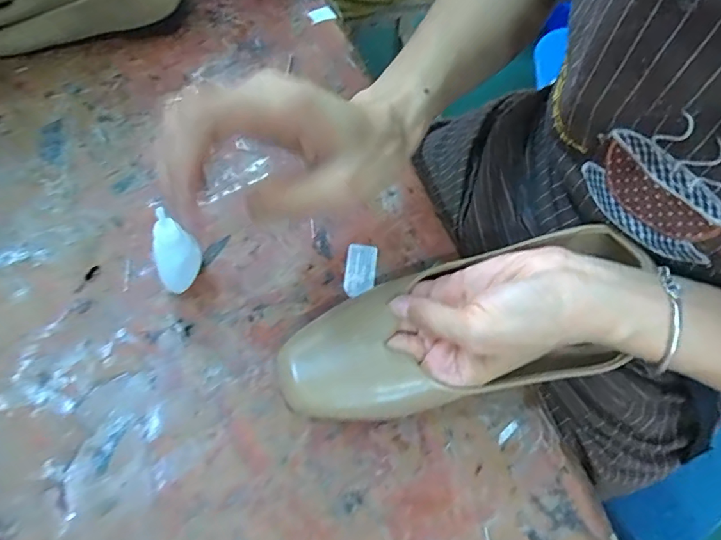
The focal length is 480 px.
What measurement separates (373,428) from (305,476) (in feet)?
0.15

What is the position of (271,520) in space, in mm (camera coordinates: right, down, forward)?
(-49, 138, 266)

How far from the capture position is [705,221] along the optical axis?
9.10 inches

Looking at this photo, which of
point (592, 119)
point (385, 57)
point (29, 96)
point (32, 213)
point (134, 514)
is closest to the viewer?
point (592, 119)

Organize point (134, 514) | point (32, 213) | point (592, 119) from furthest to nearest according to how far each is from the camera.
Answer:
1. point (32, 213)
2. point (134, 514)
3. point (592, 119)

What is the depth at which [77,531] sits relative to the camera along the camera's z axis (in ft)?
0.85

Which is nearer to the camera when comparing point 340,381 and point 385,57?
point 340,381

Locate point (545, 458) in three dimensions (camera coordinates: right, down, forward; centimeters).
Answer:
(10.9, 11.2, 28.6)

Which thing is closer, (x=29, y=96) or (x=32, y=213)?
(x=32, y=213)

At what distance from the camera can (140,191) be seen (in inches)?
14.04

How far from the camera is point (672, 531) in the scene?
0.41m

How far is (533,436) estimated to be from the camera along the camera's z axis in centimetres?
29.2

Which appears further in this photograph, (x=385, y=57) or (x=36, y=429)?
(x=385, y=57)

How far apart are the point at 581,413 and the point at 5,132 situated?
0.49 m

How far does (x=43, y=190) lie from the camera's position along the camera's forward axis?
0.35 metres

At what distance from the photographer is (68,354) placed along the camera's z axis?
0.30 meters

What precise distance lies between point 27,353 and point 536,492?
12.47 inches

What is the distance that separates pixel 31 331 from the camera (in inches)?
12.01

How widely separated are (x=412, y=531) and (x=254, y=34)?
1.356 ft

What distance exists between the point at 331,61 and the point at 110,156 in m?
0.20

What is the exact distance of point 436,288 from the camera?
290mm

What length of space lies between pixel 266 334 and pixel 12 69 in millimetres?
324

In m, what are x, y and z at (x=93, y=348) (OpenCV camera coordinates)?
(-0.168, 0.049, 0.304)
